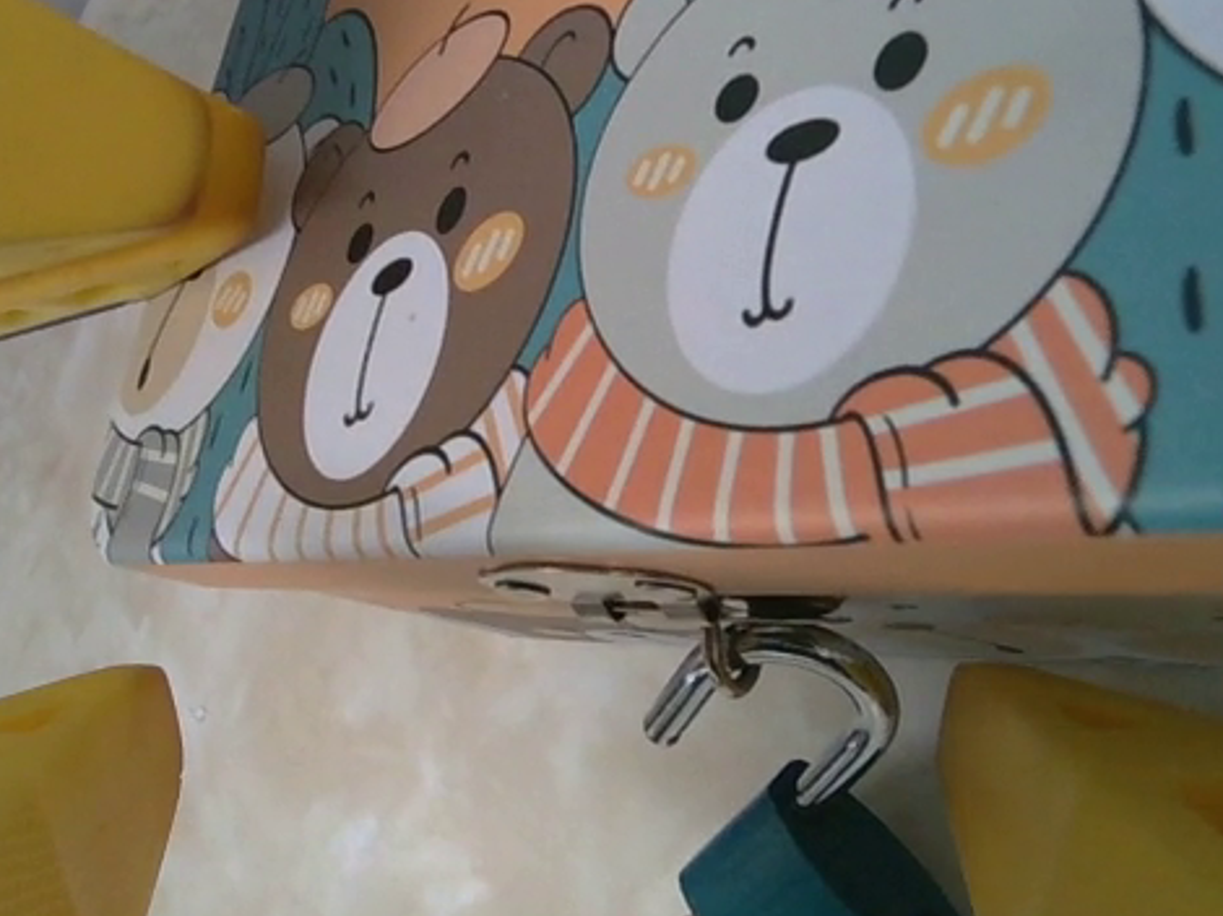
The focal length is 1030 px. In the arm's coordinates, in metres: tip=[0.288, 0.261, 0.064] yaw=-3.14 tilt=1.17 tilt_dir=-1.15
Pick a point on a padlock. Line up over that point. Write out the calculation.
Padlock: at (815, 886)
Spot straight below the gripper: (775, 759)
Gap right in the image ≈ 0.005 m
Gap up in the image ≈ -0.013 m
Image right, in the arm's axes = (cos(yaw), sin(yaw)) = (cos(-3.14), sin(-3.14)) = (-1.000, -0.002)
Image up, in the arm's axes = (-sin(yaw), cos(yaw)) = (0.002, -1.000)
Move = gap right × image right + gap up × image up = 0.005 × (-1.000, -0.002) + (-0.013) × (0.002, -1.000) = (-0.005, 0.013) m
Goal = tip + move = (0.288, 0.261) + (-0.005, 0.013) = (0.283, 0.274) m
Length of the move = √((-0.005)² + 0.013²) = 0.014 m
Lined up already (within 0.02 m)? 0.014 < 0.02, so yes
